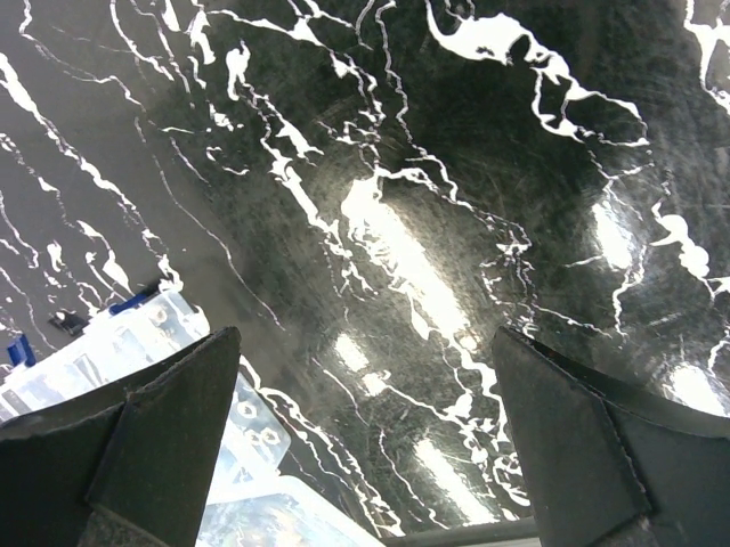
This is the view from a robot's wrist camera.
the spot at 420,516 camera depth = 293 millimetres.
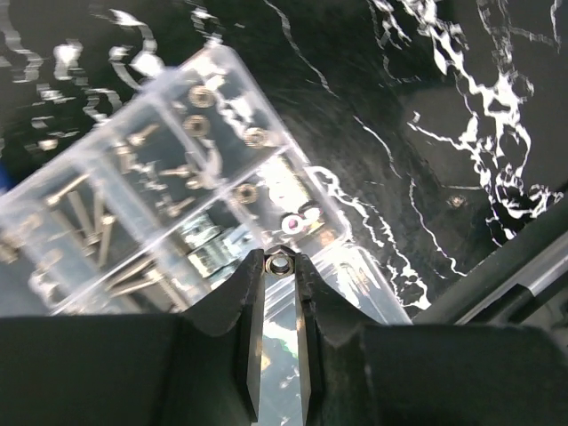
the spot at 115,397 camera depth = 29 millimetres.
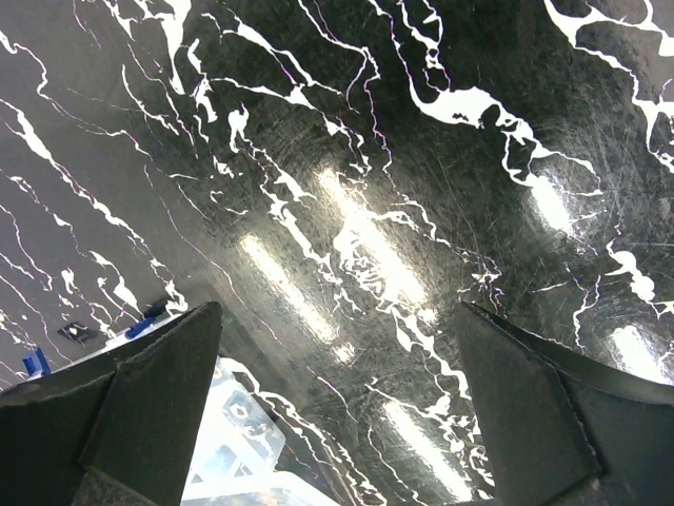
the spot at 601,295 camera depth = 189 millimetres.
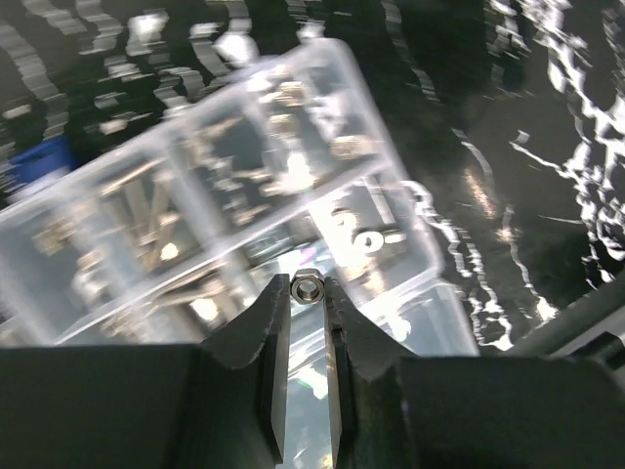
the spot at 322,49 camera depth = 212 millimetres.
